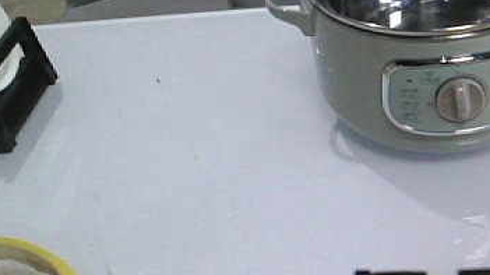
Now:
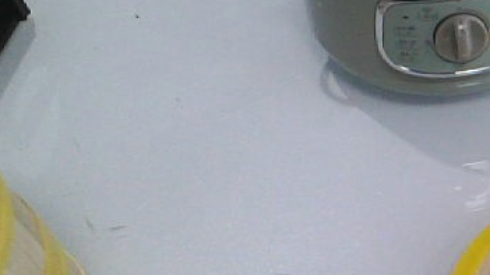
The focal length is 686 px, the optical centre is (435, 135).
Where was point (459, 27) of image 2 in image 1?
[459, 89]
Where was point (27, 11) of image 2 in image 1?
[55, 76]
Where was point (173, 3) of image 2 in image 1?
[192, 69]
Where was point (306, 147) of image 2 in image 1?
[315, 201]
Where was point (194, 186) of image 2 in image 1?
[209, 238]
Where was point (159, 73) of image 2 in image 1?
[178, 133]
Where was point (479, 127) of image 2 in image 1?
[478, 183]
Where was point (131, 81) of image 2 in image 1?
[152, 141]
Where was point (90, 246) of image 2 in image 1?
out of view
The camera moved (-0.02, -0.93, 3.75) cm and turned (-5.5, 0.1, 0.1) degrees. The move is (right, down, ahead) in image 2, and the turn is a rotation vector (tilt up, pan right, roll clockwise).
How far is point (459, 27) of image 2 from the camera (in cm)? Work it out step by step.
In image 1: (459, 89)
Lens distortion: small
With the camera's turn undone = (459, 89) rotated by (5.5, -0.1, -0.1) degrees = (458, 22)
Parallax in y = 22 - 27 = -5 px, too small to triangulate
Estimated depth ≈ 49.0 cm
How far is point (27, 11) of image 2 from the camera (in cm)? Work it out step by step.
In image 1: (55, 76)
Lens distortion: small
With the camera's turn undone = (55, 76) rotated by (5.5, -0.1, -0.1) degrees = (48, 9)
Parallax in x = 48 - 27 = 21 px
Pixels from centre = 48 - 435 = -387 px
Depth = (focal length × move right - pixels from centre × move ahead) / parallax = (686 × (-0.02) - (-387) × 3.75) / 21 = (-13.72 - (-1451.25)) / 21 = 1437.53 / 21 = 68.5 cm
